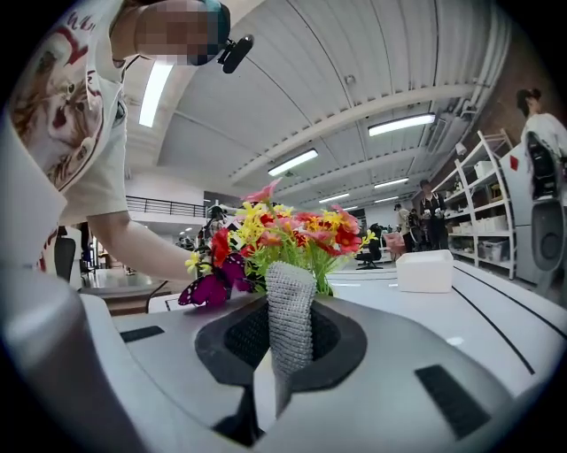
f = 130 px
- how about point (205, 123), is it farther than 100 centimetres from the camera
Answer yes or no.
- Yes.
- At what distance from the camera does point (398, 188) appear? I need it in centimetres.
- 447.9 centimetres.
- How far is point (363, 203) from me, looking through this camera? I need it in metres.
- 5.241 metres.
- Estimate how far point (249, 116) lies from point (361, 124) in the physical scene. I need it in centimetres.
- 209.9 centimetres.
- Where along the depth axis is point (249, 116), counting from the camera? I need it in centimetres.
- 178.7 centimetres.
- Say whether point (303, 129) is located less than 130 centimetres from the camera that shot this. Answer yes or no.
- No.
